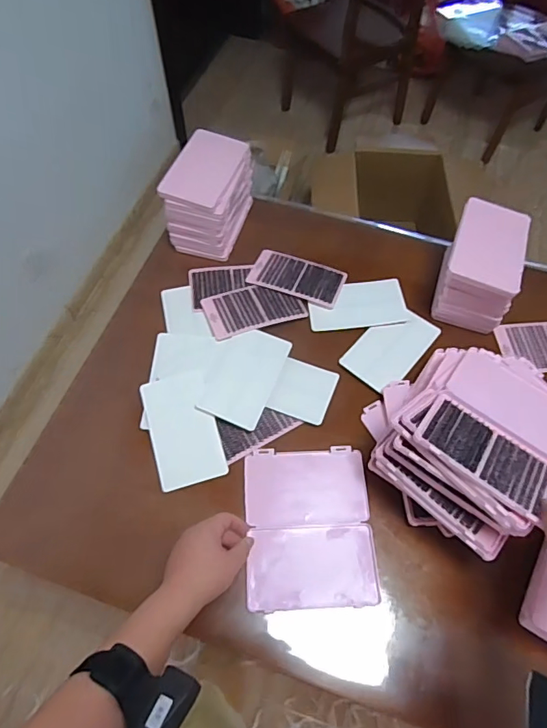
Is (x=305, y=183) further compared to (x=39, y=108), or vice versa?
(x=305, y=183)

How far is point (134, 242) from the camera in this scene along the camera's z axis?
2.11 metres

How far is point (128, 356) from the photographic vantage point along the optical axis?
2.640 feet

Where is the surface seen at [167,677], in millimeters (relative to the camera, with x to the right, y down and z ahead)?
(-96, 284, 430)

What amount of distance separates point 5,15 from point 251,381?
1463mm

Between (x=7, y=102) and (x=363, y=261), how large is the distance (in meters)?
1.31

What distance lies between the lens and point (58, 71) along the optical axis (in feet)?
5.37

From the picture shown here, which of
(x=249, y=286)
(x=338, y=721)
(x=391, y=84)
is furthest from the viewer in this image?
(x=391, y=84)

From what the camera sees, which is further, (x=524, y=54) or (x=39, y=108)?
(x=524, y=54)

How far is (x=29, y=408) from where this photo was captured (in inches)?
68.26

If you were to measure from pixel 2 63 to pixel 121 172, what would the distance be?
0.56 meters

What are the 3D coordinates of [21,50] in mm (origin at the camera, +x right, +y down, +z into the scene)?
(-828, -1030, 1557)

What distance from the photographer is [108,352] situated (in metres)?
0.81

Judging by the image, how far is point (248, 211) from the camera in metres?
1.00

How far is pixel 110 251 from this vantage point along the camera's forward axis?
6.600 feet

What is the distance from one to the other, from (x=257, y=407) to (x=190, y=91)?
2409mm

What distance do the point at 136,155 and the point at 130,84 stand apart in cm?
25.9

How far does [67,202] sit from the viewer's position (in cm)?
178.8

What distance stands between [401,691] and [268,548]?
0.25 metres

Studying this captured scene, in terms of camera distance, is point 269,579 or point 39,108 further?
point 39,108

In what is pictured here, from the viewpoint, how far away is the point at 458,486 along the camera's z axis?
56.1cm

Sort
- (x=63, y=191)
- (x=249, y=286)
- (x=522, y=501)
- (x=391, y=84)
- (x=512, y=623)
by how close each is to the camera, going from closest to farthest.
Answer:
(x=522, y=501), (x=512, y=623), (x=249, y=286), (x=63, y=191), (x=391, y=84)

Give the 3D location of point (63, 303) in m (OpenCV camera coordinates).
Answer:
(-0.807, -0.234, 1.829)
